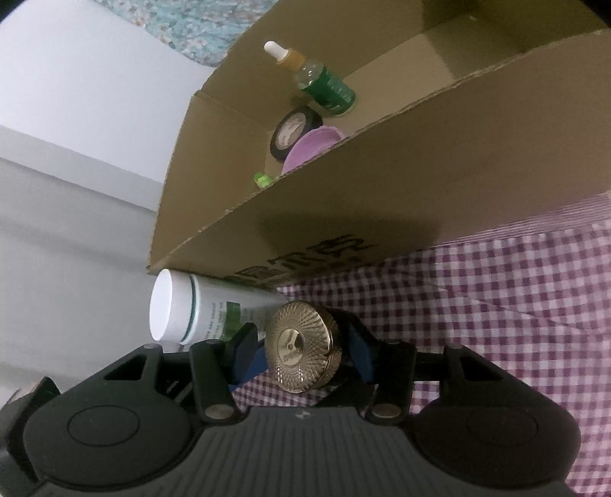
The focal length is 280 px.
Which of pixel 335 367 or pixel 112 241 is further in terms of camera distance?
pixel 112 241

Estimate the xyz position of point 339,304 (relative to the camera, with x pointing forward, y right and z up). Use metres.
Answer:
(0.200, 0.026, -0.034)

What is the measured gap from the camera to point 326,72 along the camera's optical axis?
0.664 feet

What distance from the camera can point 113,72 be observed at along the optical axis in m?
0.570

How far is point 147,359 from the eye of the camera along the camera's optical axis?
0.240ft

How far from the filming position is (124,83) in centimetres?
60.1

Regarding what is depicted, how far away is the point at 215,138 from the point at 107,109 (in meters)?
0.624

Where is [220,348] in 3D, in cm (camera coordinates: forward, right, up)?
(9.6, -3.0, -3.3)

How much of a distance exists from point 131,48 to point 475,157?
41.12 inches

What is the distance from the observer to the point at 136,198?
32.05 inches

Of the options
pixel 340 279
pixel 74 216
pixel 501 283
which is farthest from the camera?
pixel 74 216

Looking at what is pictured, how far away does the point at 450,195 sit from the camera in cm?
10.1

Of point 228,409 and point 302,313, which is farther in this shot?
point 302,313

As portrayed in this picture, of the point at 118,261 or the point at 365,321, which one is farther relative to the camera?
the point at 118,261

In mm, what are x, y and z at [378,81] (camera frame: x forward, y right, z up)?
(212, 68, 159)

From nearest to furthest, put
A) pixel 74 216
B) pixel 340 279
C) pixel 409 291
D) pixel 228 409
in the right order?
pixel 228 409, pixel 409 291, pixel 340 279, pixel 74 216

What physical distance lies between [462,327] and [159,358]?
0.465 feet

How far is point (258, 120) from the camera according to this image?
1.002 feet

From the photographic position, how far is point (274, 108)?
289 mm

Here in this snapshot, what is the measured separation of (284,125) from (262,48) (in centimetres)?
9.1

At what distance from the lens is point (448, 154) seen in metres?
0.076

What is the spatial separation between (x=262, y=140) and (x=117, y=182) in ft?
2.134

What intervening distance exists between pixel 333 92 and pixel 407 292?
17.6cm
